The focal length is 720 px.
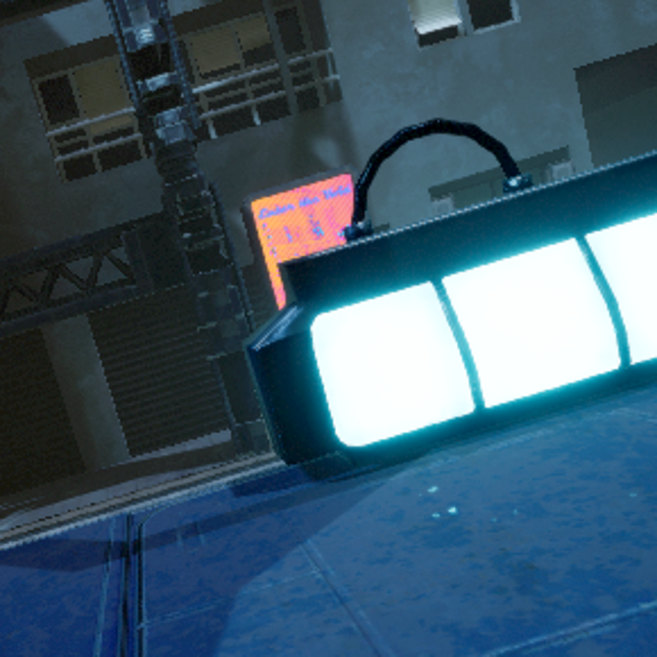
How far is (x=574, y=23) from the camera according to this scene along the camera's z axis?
13.2 m

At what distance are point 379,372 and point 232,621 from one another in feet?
1.98

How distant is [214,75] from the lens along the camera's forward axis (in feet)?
41.7

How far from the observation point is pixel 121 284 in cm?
963

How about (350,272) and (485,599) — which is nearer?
(485,599)

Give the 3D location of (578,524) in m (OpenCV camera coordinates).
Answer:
(0.30, 0.25, 0.98)

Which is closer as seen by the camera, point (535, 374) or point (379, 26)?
point (535, 374)

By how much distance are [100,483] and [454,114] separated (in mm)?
8096

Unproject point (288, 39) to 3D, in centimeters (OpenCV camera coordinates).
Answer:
(-81, -480, 1301)

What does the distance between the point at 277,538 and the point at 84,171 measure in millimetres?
12126

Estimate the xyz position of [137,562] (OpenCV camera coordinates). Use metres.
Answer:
(-0.33, 0.40, 1.17)

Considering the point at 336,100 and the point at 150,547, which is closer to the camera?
the point at 150,547

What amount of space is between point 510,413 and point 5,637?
3.35ft

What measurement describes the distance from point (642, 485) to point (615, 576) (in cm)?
26

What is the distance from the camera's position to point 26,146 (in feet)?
36.0

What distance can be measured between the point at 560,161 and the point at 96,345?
26.8ft

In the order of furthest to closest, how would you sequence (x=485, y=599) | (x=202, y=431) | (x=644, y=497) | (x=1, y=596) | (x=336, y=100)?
1. (x=336, y=100)
2. (x=202, y=431)
3. (x=1, y=596)
4. (x=644, y=497)
5. (x=485, y=599)

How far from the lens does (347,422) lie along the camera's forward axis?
1.36 metres

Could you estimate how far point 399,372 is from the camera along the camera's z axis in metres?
1.38

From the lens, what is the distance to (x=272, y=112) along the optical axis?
13.0 meters

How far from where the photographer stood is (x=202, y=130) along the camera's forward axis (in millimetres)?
12667

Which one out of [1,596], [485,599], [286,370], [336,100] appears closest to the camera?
[485,599]

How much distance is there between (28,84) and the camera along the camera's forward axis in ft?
36.0
